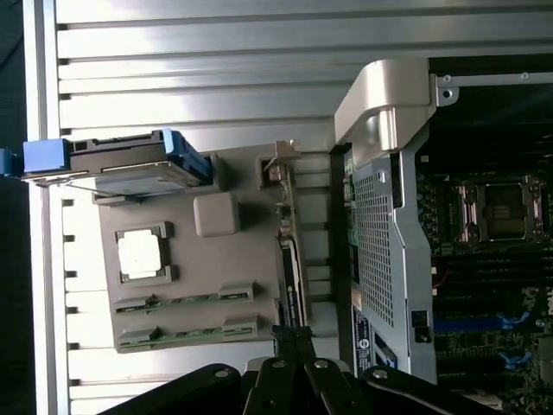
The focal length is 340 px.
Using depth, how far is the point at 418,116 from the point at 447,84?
The real-world distance between the point at 418,116 and the point at 447,84 is approximately 2.7 cm.
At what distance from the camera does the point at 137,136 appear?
In camera coordinates, the point at 137,136 has a depth of 22.4 cm.
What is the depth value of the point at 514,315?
The camera is separated from the point at 514,315 by 36.0 cm.
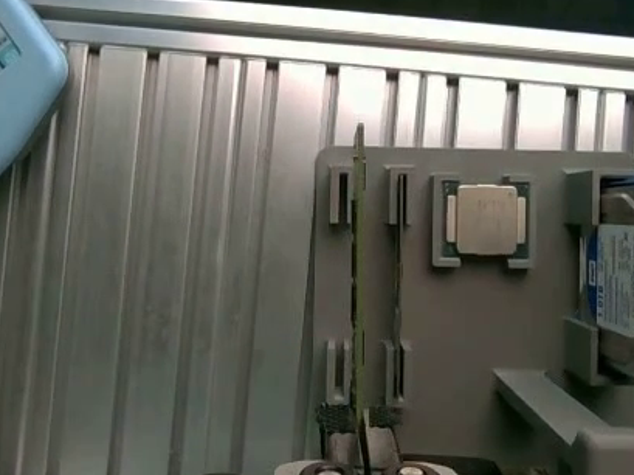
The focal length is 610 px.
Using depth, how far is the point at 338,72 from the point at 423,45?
The real-world distance between the point at 338,72 and the point at 423,45 is approximately 6.0 cm.
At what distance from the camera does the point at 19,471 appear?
In camera coordinates, the point at 19,471 has a depth of 40.8 cm.
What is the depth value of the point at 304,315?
The camera is separated from the point at 304,315 by 40.1 cm.
